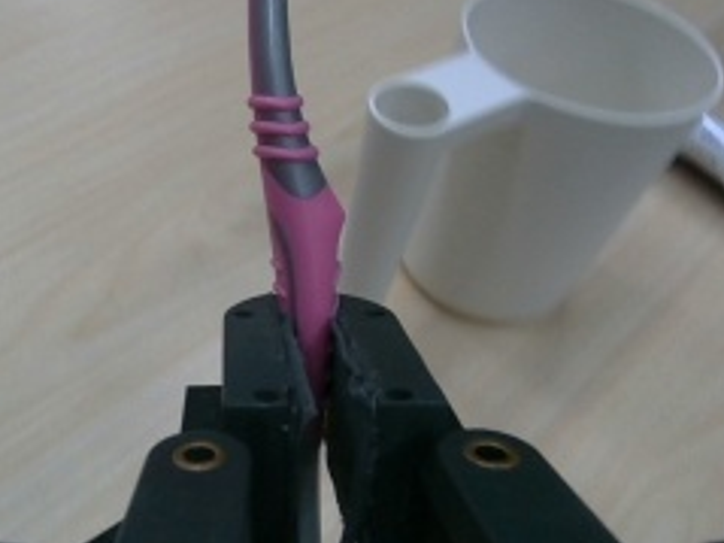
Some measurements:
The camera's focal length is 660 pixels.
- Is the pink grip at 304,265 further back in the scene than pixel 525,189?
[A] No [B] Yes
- [A] No
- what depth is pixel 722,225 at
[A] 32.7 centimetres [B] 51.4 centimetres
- [A] 32.7 centimetres
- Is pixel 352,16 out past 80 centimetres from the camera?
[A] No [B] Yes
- [A] No
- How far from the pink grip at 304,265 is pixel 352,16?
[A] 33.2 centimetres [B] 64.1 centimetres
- [A] 33.2 centimetres
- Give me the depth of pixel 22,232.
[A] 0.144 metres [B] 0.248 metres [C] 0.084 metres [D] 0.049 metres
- [B] 0.248 metres
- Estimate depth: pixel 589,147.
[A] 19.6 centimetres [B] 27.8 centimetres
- [A] 19.6 centimetres
